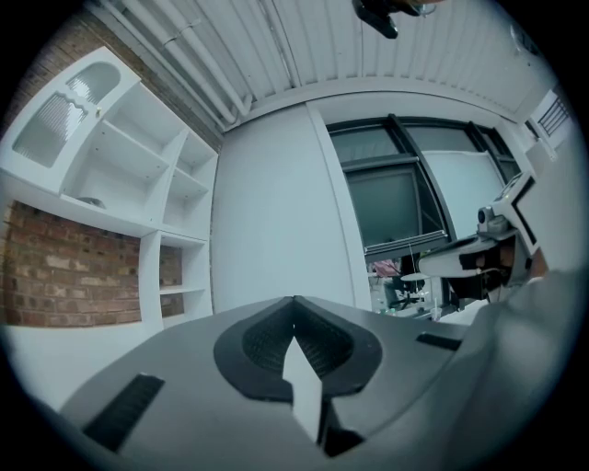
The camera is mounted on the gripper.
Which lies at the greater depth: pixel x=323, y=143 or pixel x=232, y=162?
pixel x=232, y=162
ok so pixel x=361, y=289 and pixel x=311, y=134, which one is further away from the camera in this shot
pixel x=311, y=134
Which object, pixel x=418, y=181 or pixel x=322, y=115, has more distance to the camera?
pixel x=322, y=115
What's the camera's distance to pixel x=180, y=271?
29.1 inches
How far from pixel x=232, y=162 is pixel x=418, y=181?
75.8 inches
